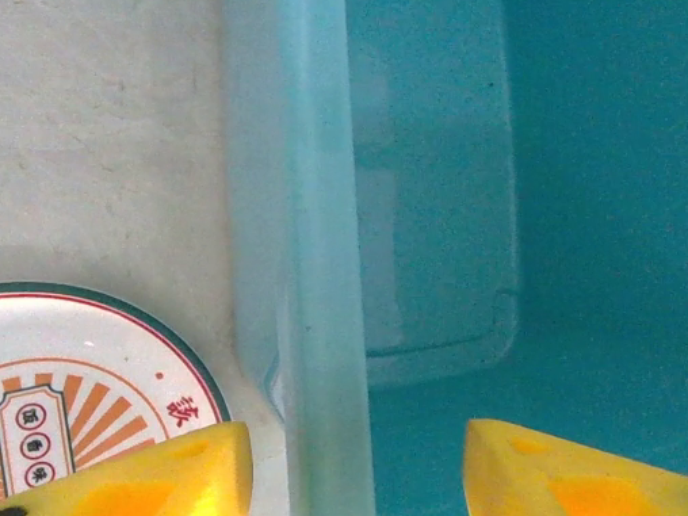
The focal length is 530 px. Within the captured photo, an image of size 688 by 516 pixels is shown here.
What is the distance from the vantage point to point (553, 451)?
0.248ft

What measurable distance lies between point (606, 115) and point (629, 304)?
0.319 feet

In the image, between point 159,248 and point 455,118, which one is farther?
point 455,118

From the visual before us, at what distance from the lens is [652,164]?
0.249m

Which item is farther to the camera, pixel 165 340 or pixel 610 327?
pixel 610 327

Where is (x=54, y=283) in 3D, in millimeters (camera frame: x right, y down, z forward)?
(-124, 11, 229)

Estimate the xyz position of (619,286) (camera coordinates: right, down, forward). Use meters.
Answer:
(0.140, 0.014, 0.266)

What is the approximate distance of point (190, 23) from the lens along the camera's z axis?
0.876 feet

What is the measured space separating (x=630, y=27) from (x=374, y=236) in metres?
0.166

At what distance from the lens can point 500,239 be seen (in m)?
0.330

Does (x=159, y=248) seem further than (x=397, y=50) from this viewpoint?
No

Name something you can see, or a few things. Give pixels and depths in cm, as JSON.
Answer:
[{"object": "sunburst plate", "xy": [50, 394], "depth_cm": 23.7}]

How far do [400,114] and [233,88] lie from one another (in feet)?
0.311

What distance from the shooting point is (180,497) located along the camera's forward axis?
6.6cm

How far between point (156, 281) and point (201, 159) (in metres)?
0.064

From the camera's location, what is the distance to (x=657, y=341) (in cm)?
24.5

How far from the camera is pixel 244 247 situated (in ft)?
0.865

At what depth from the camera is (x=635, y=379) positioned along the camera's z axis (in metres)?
0.245
